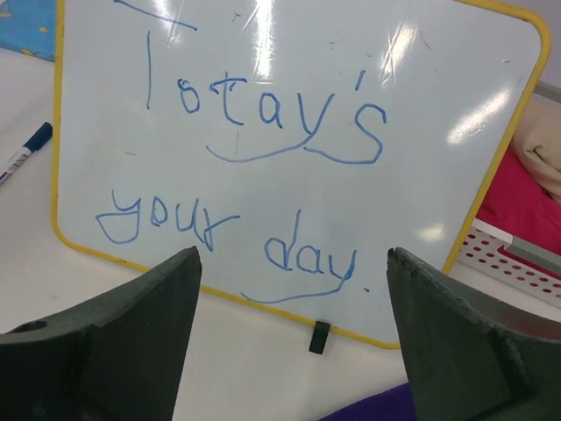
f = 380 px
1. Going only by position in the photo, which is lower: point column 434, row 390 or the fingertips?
point column 434, row 390
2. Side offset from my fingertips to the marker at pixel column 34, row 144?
left: 29.5 cm
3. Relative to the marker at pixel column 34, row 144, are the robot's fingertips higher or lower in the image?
lower
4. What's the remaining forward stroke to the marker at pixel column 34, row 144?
approximately 24.5 cm
